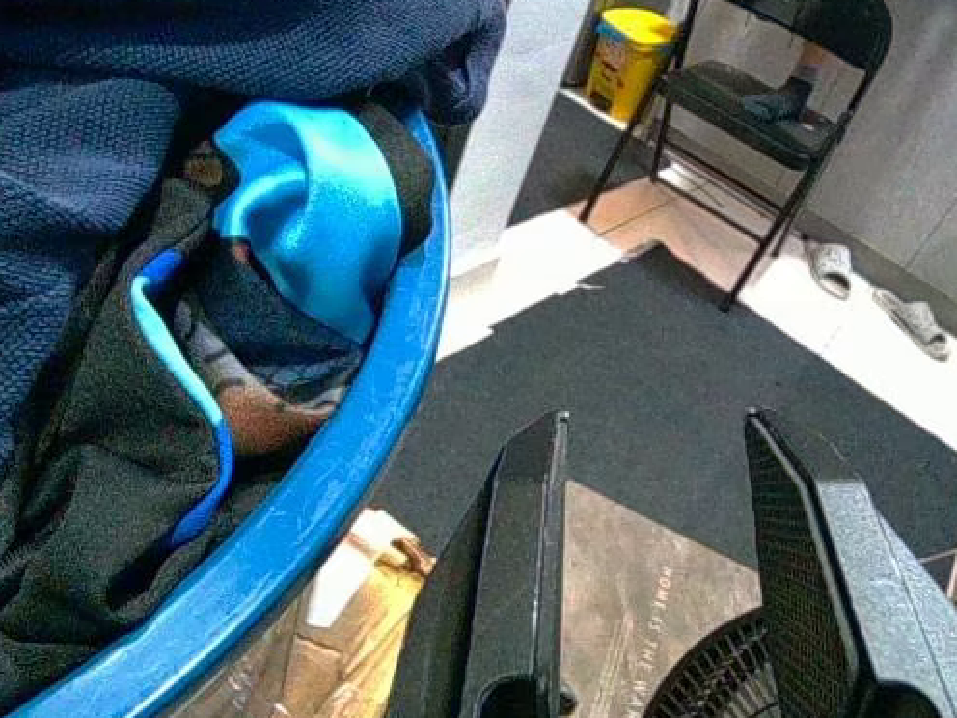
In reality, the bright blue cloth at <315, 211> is 0.046 metres wide.
